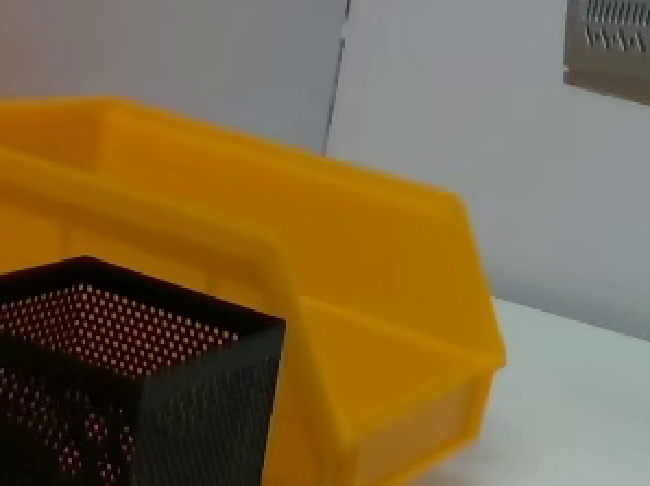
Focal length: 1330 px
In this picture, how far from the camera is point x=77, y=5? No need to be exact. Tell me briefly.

Looks like 63 cm.

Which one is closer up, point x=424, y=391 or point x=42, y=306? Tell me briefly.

Point x=42, y=306 is closer.

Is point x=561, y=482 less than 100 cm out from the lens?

Yes.

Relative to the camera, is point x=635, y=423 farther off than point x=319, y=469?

Yes.

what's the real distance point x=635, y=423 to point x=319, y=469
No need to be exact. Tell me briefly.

I get 29 cm.

